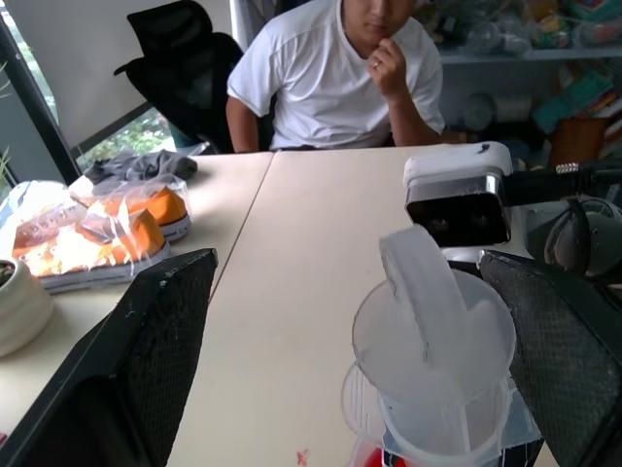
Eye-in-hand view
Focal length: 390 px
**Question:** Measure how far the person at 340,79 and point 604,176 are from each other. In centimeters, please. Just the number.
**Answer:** 89

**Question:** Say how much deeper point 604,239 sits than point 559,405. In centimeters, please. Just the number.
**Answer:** 20

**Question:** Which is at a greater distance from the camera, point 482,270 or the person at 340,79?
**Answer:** person at 340,79

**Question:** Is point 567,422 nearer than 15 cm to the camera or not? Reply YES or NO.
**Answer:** YES

